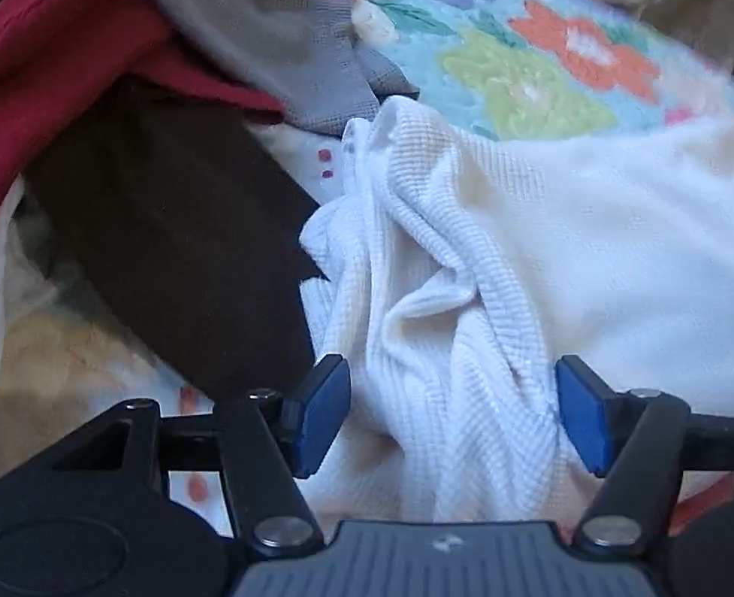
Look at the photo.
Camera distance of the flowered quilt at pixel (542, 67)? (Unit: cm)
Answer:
42.5 centimetres
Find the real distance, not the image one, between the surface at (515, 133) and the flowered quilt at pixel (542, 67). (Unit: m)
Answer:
0.123 metres
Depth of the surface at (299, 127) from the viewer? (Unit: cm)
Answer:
26.8 centimetres
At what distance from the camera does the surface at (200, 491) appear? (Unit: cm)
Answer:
16.0 centimetres
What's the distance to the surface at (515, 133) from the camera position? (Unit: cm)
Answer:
35.0 centimetres
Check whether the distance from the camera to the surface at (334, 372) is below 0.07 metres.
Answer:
no
